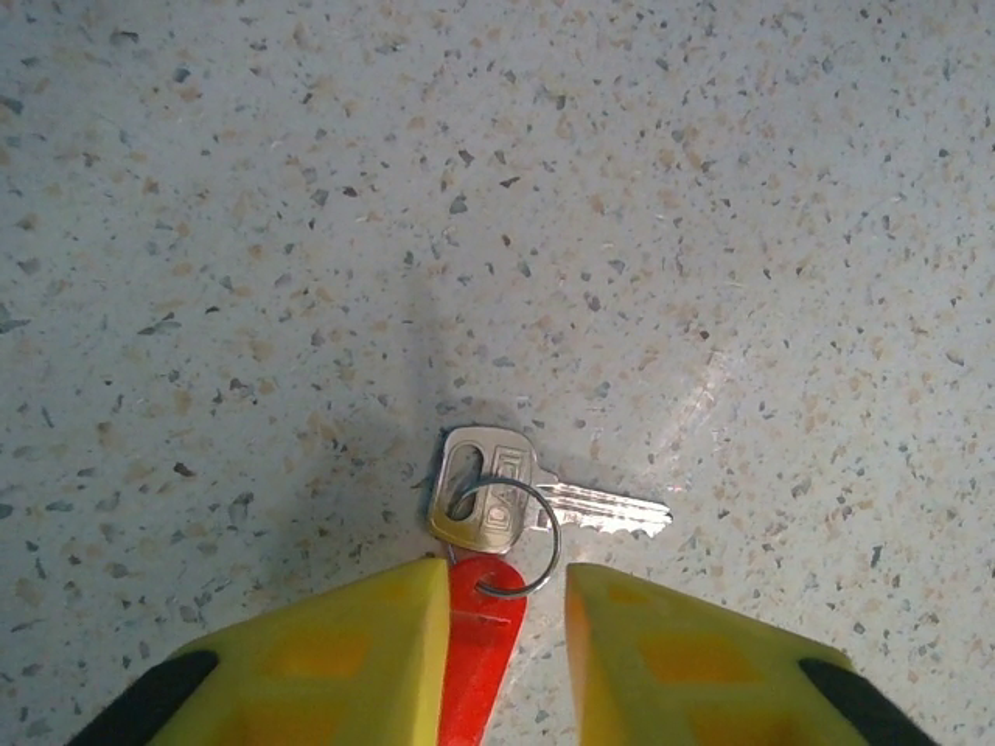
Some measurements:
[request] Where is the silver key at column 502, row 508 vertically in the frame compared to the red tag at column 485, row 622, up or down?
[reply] up
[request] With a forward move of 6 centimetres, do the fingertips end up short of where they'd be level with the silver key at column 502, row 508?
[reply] nope
